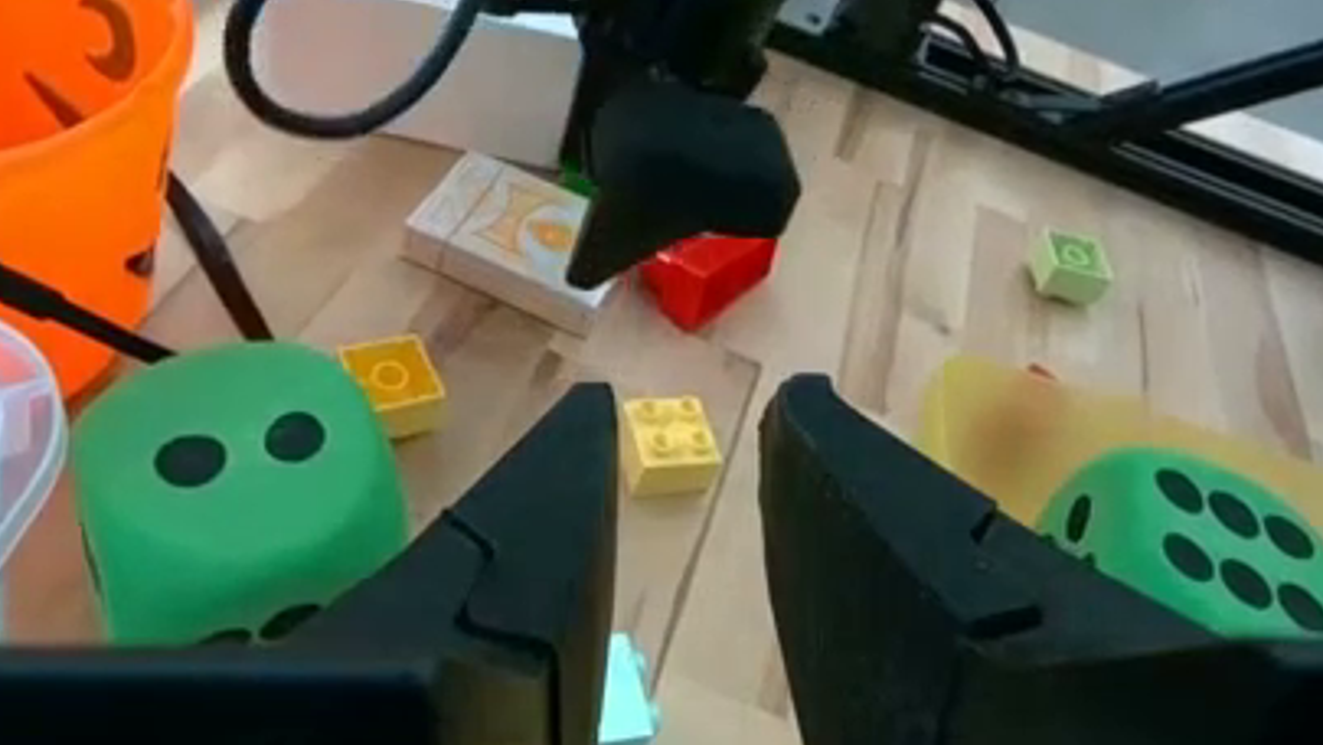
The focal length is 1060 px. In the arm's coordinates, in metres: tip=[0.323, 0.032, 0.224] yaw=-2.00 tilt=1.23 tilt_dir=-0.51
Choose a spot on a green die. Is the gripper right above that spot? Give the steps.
Green die: at (1171, 521)
Spot straight below the gripper: below the picture
Gap right in the picture ≈ 0.219 m
Gap up in the picture ≈ 0.130 m
Picture right, in the arm's axes = (cos(yaw), sin(yaw)) = (cos(-2.00), sin(-2.00)) = (-0.416, -0.909)
Picture up, in the arm's axes = (-sin(yaw), cos(yaw)) = (0.909, -0.416)
Move = gap right × picture right + gap up × picture up = 0.219 × (-0.416, -0.909) + 0.130 × (0.909, -0.416) = (0.027, -0.253) m
New position = tip + move = (0.323, 0.032) + (0.027, -0.253) = (0.350, -0.221) m
Distance to move = √(0.027² + (-0.253)²) = 0.254 m
Lined up (within 0.02 m)? 0.254 ≥ 0.02, so no
